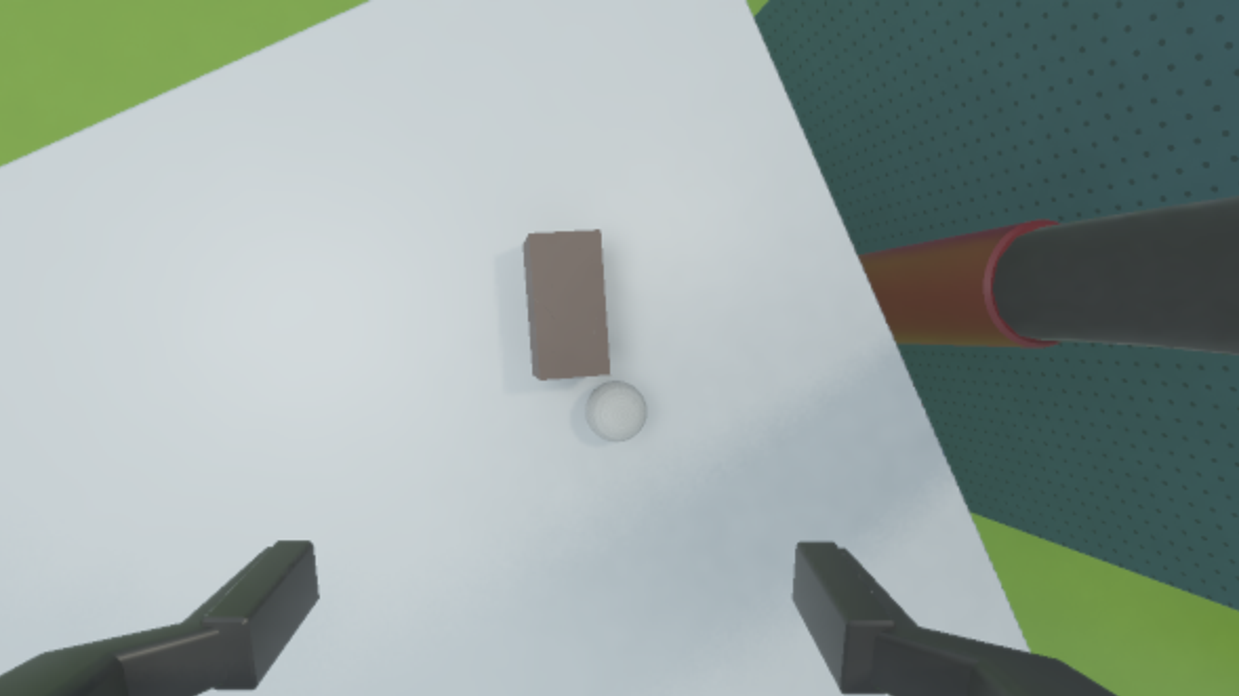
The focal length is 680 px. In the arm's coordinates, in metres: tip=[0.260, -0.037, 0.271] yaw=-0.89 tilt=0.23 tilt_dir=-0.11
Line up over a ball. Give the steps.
Ball: at (615, 411)
Spot straight below the gripper: (496, 397)
Error right in the picture ≈ 0.071 m
Error up in the picture ≈ -0.006 m
Picture right, in the arm's axes = (cos(yaw), sin(yaw)) = (cos(-0.89), sin(-0.89)) = (0.629, -0.777)
Picture up, in the arm's axes = (-sin(yaw), cos(yaw)) = (0.777, 0.629)
Move = error right · picture right + error up · picture up = 0.071 · (0.629, -0.777) + (-0.006) · (0.777, 0.629) = (0.040, -0.059) m
New position = tip + move = (0.260, -0.037) + (0.040, -0.059) = (0.300, -0.096) m
Distance to move = √(0.040² + (-0.059)²) = 0.071 m
Lined up to begin with (within 0.02 m)? 0.071 ≥ 0.02, so no
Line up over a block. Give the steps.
Block: at (566, 303)
Spot straight below the gripper: (496, 397)
Error right in the picture ≈ 0.039 m
Error up in the picture ≈ 0.060 m
Picture right, in the arm's axes = (cos(yaw), sin(yaw)) = (cos(-0.89), sin(-0.89)) = (0.629, -0.777)
Picture up, in the arm's axes = (-sin(yaw), cos(yaw)) = (0.777, 0.629)
Move = error right · picture right + error up · picture up = 0.039 · (0.629, -0.777) + 0.060 · (0.777, 0.629) = (0.071, 0.007) m
New position = tip + move = (0.260, -0.037) + (0.071, 0.007) = (0.331, -0.030) m
Distance to move = √(0.071² + 0.007²) = 0.071 m
Lined up to begin with (within 0.02 m)? 0.071 ≥ 0.02, so no
